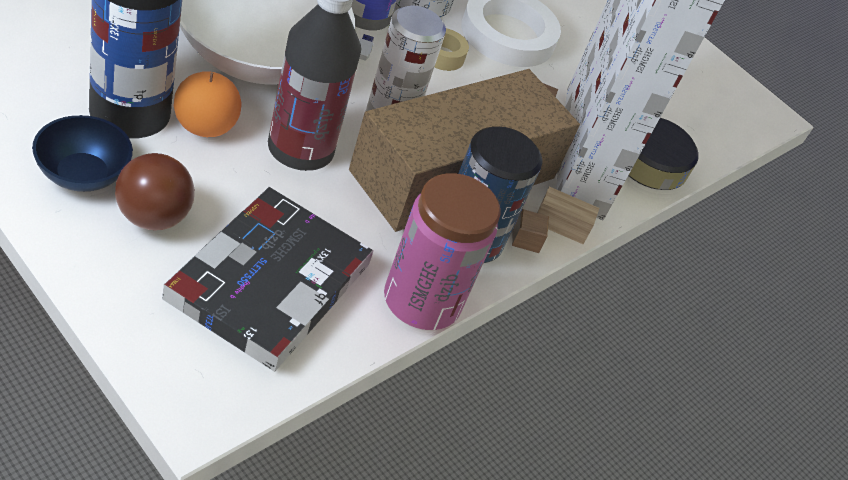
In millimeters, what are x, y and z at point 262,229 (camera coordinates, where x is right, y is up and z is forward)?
(-142, 9, 950)

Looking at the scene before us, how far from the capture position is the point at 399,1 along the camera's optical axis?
1.243 m

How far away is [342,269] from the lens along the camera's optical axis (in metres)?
0.943

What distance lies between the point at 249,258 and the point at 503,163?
23.3cm

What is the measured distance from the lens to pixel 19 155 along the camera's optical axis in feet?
3.170

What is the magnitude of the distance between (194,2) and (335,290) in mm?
383

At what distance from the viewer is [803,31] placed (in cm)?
290.1

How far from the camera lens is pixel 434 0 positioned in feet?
4.030

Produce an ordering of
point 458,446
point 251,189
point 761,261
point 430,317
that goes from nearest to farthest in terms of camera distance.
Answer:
point 430,317 < point 251,189 < point 458,446 < point 761,261

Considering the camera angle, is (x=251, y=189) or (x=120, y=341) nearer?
(x=120, y=341)

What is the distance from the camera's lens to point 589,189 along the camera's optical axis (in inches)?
42.20

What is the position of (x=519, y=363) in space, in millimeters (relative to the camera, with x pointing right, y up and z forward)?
(169, -219, 1915)

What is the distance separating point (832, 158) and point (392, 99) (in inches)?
70.77

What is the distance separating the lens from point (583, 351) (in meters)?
1.970

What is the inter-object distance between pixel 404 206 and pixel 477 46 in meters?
0.317

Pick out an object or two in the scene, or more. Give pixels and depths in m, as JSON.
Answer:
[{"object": "block", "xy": [568, 215], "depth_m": 1.051}, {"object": "bowl", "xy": [82, 152], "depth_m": 0.981}]

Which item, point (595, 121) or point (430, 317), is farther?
point (595, 121)

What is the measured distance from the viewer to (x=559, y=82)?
1.234m
